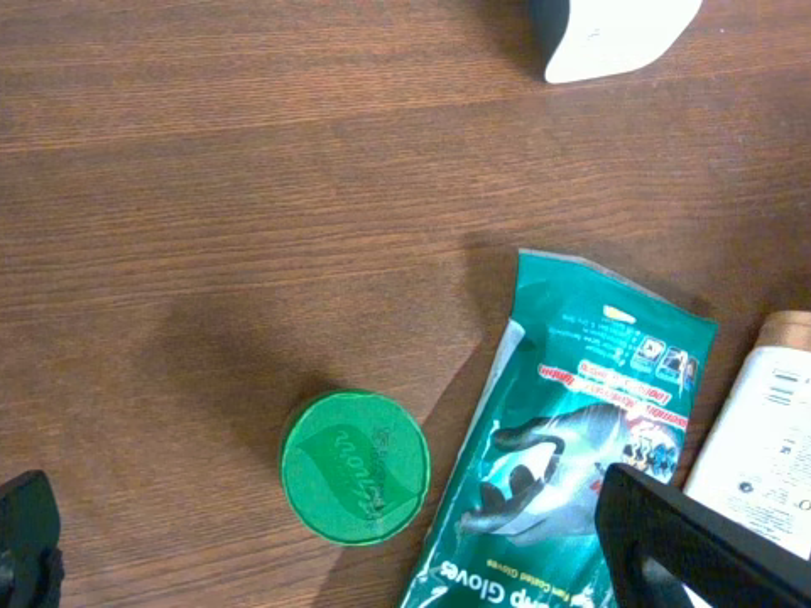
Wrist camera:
From the camera, how far is the green-lidded jar at pixel (353, 445)? -> 24.4 centimeters
Relative to my fingertips, how far to the side is the green-lidded jar at pixel (353, 445)? -> 1.1 centimeters to the right
